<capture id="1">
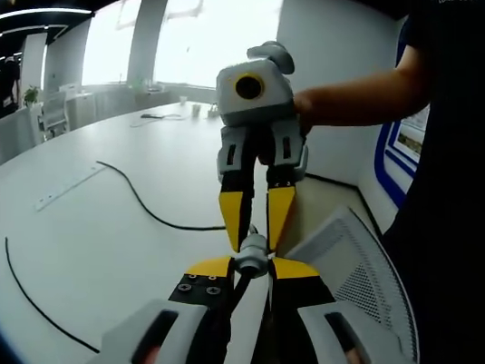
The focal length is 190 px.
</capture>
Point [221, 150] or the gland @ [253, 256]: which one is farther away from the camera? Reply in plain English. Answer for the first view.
Of the pair point [221, 150] and the gland @ [253, 256], the one farther out is point [221, 150].
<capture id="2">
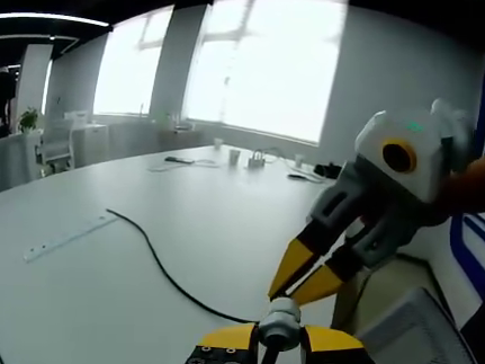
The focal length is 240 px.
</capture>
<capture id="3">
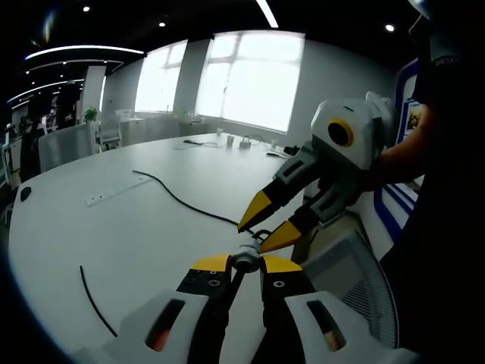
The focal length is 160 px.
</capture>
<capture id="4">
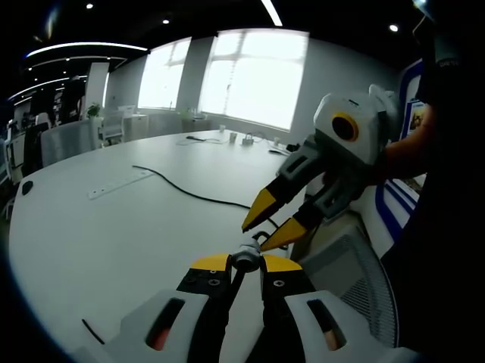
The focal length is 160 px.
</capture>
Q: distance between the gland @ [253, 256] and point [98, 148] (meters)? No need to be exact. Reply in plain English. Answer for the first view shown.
In the real scene, the gland @ [253, 256] and point [98, 148] are separated by 0.8 metres, point to point.
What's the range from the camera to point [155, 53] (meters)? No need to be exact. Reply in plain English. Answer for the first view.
The camera sees point [155, 53] at a depth of 2.4 metres.
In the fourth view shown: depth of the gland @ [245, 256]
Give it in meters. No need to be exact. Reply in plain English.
In camera coordinates, the gland @ [245, 256] has a depth of 0.1 metres.
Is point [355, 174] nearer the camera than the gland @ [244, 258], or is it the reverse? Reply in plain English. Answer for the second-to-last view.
Comparing how far point [355, 174] and the gland @ [244, 258] are from the camera, the nearer is the gland @ [244, 258].
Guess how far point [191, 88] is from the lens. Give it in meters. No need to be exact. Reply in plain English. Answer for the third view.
The distance from the camera to point [191, 88] is 2.8 metres.
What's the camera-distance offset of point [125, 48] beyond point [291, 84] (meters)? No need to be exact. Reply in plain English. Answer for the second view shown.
The distance from the camera to point [125, 48] exceeds that to point [291, 84] by 1.1 metres.
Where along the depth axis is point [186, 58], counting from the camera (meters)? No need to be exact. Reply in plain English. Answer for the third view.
The range from the camera to point [186, 58] is 2.6 metres.
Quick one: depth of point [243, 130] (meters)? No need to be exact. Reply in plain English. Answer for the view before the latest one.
From the lens, point [243, 130] is about 2.7 metres away.
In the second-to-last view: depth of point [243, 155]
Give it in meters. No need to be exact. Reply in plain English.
The distance between the camera and point [243, 155] comes out to 1.2 metres.
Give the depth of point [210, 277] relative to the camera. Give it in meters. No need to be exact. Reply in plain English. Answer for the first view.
Along the camera's viewing axis, point [210, 277] is 0.1 metres out.
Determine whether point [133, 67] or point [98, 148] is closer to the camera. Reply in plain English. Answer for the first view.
Between point [133, 67] and point [98, 148], the one that comes first in depth is point [98, 148].
